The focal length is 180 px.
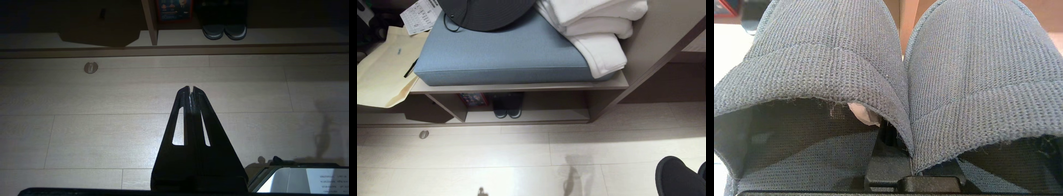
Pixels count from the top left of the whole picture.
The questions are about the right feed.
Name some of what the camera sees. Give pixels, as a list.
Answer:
- slippers (823,67)

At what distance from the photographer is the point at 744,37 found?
26.39 inches
